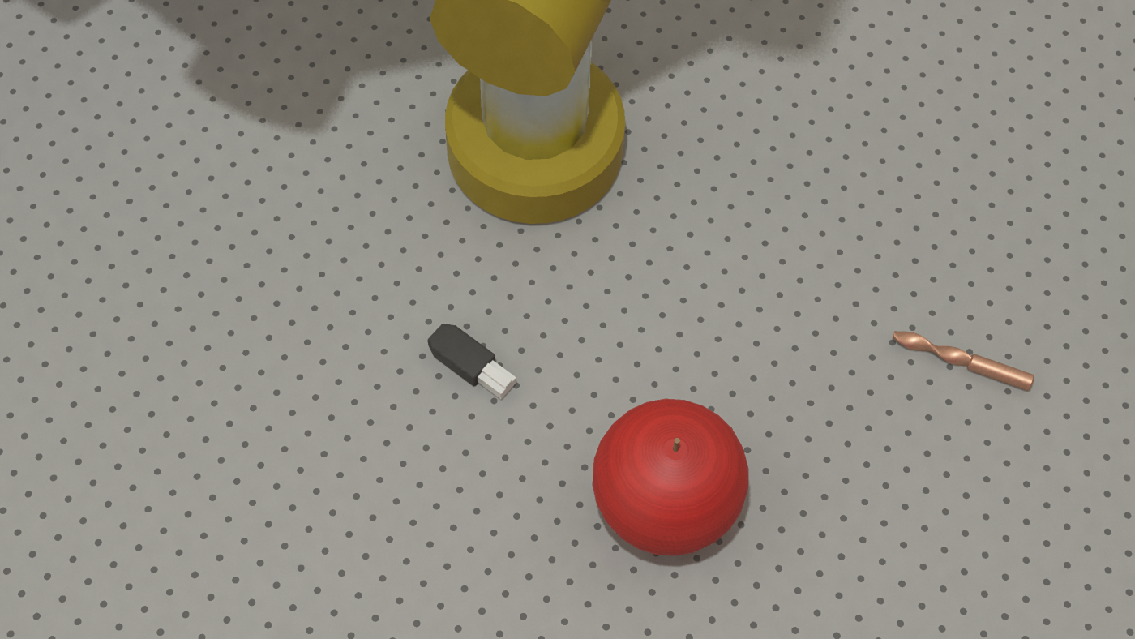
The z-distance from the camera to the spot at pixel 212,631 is 81.5 cm.
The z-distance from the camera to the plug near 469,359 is 86.7 cm.
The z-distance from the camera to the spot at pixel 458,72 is 95.7 cm.
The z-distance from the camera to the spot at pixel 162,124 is 93.9 cm.
